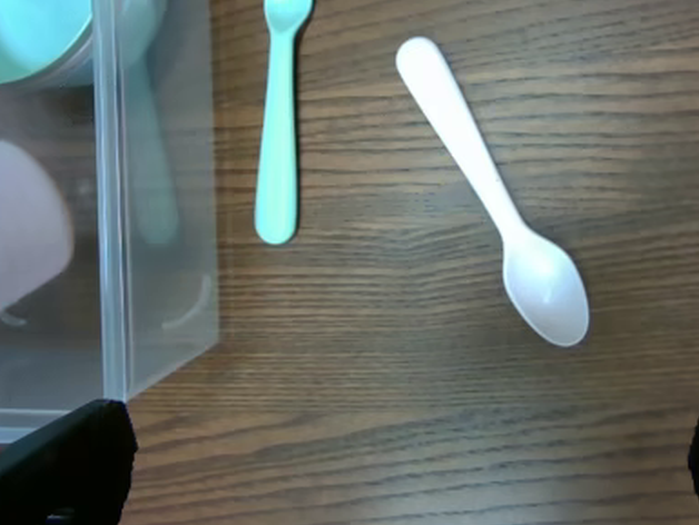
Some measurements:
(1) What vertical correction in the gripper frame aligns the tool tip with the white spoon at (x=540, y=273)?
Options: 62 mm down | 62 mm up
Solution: 62 mm down
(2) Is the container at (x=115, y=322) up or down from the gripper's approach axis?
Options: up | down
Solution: down
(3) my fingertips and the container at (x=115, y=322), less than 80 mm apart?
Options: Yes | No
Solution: No
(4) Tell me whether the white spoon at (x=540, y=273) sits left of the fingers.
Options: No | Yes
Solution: No
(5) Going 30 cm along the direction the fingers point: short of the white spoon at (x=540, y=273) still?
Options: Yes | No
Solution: No
